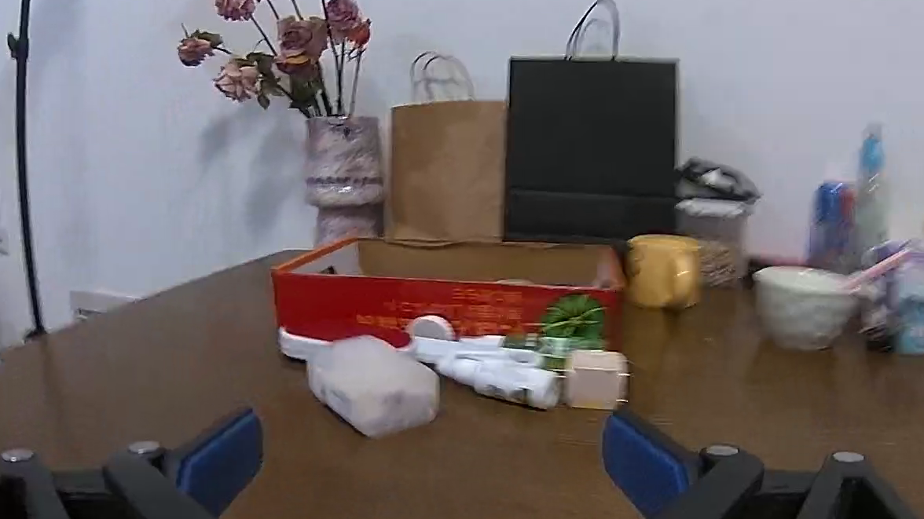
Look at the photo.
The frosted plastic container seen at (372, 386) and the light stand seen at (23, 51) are 101 centimeters apart.
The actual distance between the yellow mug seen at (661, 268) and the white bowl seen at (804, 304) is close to 20 centimeters.
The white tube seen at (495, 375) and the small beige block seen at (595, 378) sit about 8 centimeters from each other.
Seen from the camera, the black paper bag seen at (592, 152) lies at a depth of 81 centimeters.
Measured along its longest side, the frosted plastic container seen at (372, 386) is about 9 centimeters.
